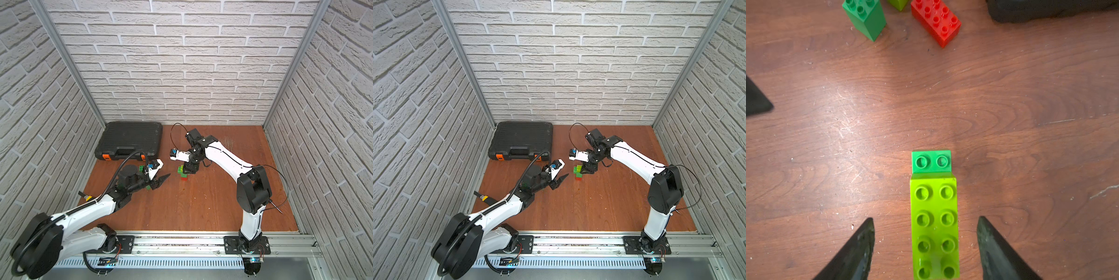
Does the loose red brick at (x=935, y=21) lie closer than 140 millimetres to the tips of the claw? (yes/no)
no
